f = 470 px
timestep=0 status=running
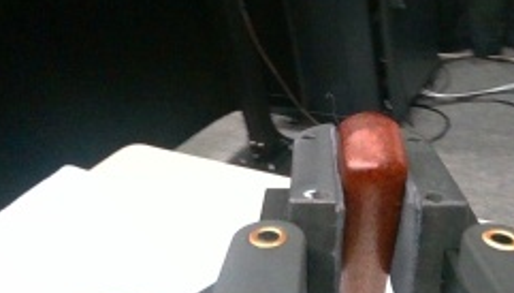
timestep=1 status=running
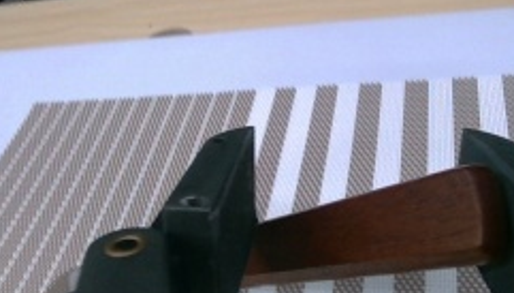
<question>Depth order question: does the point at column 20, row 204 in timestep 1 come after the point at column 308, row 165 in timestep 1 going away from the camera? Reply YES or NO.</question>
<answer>YES</answer>
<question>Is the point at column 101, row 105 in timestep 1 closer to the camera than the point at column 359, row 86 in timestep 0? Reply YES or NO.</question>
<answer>YES</answer>
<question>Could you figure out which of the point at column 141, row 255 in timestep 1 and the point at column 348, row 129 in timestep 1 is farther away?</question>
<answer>the point at column 348, row 129 in timestep 1</answer>
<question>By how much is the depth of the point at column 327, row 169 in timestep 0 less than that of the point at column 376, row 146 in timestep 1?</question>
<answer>114 mm</answer>
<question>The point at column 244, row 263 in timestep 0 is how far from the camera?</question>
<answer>66 mm</answer>
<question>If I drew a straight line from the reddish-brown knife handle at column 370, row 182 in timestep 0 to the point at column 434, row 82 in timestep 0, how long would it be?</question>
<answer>2166 mm</answer>
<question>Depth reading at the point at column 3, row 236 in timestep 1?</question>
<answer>243 mm</answer>
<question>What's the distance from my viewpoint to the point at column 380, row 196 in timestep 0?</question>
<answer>83 mm</answer>
